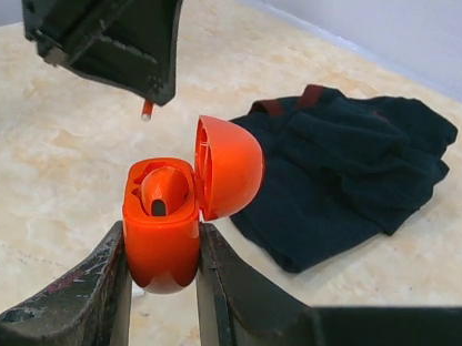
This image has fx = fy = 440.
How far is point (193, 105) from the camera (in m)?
0.54
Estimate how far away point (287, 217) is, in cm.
35.6
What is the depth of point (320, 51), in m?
0.67
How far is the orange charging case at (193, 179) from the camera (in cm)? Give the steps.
True span ≈ 4.7 cm
Opposite edges: (129, 267), (235, 124)
Span in the image = sqrt((235 - 129)^2 + (267 - 124)^2) = 178 px
Depth = focal length * true span / span in the image = 440 * 4.7 / 178 = 11.6 cm
